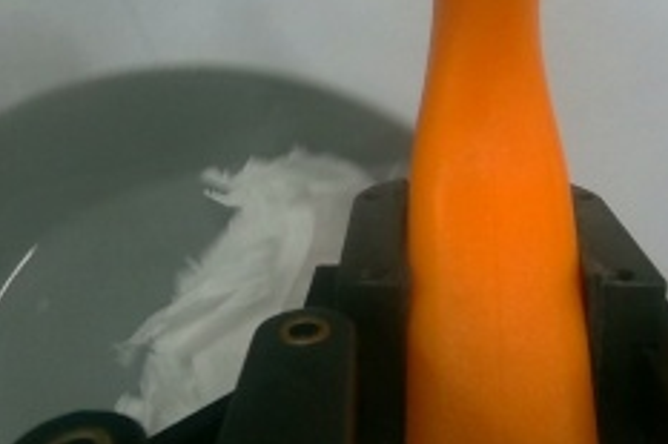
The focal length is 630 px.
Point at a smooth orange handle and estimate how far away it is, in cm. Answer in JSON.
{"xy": [500, 416], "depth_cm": 7.1}
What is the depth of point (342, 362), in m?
0.066
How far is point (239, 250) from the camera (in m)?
0.198
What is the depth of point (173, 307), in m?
0.191
